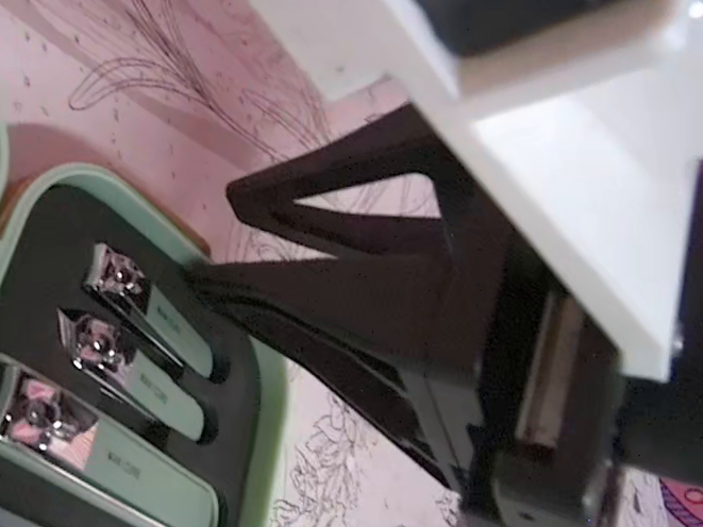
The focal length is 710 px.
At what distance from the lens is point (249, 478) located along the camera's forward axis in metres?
0.207

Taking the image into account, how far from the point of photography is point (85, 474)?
0.153 meters

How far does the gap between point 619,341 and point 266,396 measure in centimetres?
10.8

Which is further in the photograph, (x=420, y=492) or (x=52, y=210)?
(x=420, y=492)

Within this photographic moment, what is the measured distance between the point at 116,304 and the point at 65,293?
1.5 centimetres

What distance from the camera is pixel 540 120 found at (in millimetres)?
103

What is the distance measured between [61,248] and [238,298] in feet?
0.165

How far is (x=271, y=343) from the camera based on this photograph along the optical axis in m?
0.196

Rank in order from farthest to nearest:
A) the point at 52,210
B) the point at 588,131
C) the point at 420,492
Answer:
the point at 420,492 > the point at 52,210 > the point at 588,131

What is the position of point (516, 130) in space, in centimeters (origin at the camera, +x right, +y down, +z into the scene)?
(2.0, -1.6, 10.2)

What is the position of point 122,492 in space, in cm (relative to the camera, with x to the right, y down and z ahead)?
(-5.3, 5.1, 16.3)

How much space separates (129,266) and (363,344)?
2.36 inches

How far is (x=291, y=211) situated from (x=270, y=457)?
2.65 inches

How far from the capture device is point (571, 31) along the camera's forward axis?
89 millimetres

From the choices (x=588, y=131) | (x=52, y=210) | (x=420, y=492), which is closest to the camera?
(x=588, y=131)

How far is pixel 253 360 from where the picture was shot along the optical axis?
0.214 metres

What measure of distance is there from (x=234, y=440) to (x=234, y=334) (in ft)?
0.091

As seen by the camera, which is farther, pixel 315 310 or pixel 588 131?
pixel 315 310

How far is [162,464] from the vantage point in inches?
6.91

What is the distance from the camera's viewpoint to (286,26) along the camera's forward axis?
9.7 cm

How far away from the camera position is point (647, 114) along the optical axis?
0.111 meters

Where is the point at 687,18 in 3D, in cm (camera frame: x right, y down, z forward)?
(3.3, -2.4, 8.7)
